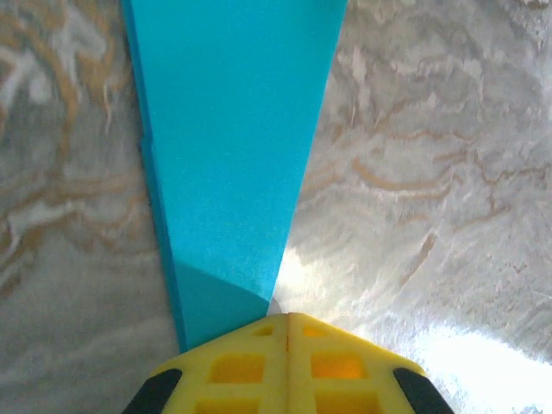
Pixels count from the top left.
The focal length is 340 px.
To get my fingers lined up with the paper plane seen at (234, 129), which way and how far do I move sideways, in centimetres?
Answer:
left by 1.2
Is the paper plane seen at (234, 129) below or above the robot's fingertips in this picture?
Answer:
above
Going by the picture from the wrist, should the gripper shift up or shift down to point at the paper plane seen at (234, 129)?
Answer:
up
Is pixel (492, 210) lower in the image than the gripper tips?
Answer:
no
